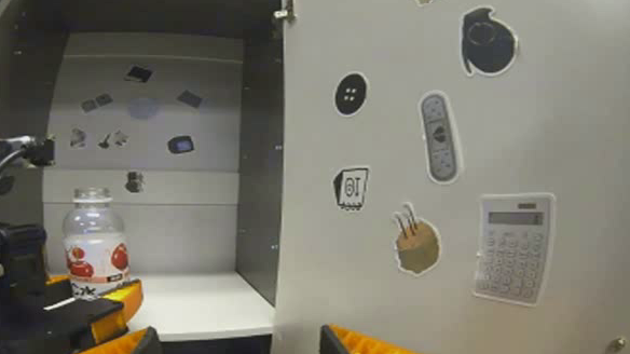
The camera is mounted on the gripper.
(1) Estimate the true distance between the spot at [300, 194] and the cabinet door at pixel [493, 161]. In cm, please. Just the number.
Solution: 22.9
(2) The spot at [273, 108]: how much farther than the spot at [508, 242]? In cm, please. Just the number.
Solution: 32.4
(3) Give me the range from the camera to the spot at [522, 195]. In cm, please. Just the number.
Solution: 14.1
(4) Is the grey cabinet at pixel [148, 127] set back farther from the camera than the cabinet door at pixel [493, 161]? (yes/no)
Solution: Yes
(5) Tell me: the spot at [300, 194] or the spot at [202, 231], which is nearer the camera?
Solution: spot at [300, 194]
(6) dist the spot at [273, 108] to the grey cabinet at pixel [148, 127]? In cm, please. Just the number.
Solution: 27.5
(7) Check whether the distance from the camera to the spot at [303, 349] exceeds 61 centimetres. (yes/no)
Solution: No
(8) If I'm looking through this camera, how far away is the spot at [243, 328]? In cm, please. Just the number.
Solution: 38.3
